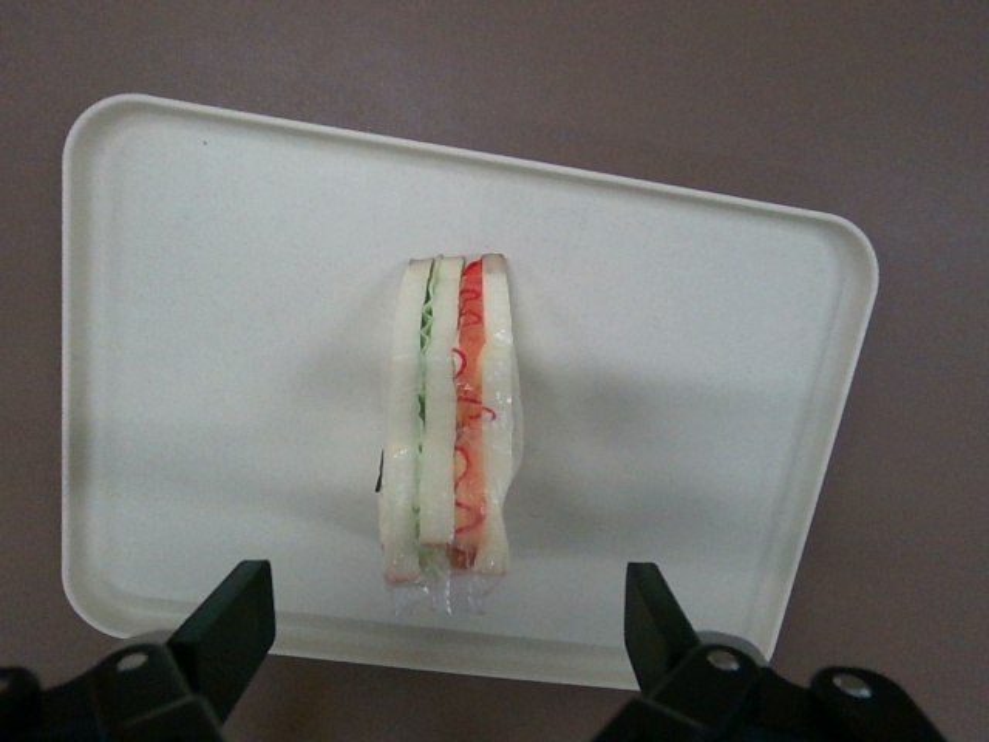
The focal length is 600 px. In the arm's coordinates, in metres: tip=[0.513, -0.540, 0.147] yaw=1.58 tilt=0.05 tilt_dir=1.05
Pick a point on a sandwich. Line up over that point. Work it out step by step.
Sandwich: at (453, 419)
Going straight down, the gripper lands at: (456, 501)
Gap right in the picture: about -0.001 m
Gap up in the picture: about 0.026 m
Picture right, in the arm's axes = (cos(yaw), sin(yaw)) = (cos(1.58), sin(1.58)) = (-0.009, 1.000)
Picture up, in the arm's axes = (-sin(yaw), cos(yaw)) = (-1.000, -0.009)
Move = gap right * picture right + gap up * picture up = -0.001 * (-0.009, 1.000) + 0.026 * (-1.000, -0.009) = (-0.026, -0.001) m
Goal = tip + move = (0.513, -0.540) + (-0.026, -0.001) = (0.487, -0.541) m
Distance to move = sqrt((-0.026)^2 + (-0.001)^2) = 0.026 m
Lined up already (within 0.02 m)? 0.026 >= 0.02, so no
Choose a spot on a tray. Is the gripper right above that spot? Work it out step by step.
Tray: at (201, 311)
Going straight down, the gripper lands at: (456, 501)
Gap right in the picture: about -0.121 m
Gap up in the picture: about 0.062 m
Picture right, in the arm's axes = (cos(yaw), sin(yaw)) = (cos(1.58), sin(1.58)) = (-0.009, 1.000)
Picture up, in the arm's axes = (-sin(yaw), cos(yaw)) = (-1.000, -0.009)
Move = gap right * picture right + gap up * picture up = -0.121 * (-0.009, 1.000) + 0.062 * (-1.000, -0.009) = (-0.061, -0.122) m
Goal = tip + move = (0.513, -0.540) + (-0.061, -0.122) = (0.452, -0.662) m
Distance to move = sqrt((-0.061)^2 + (-0.122)^2) = 0.136 m
Lined up (within 0.02 m)? 0.136 >= 0.02, so no
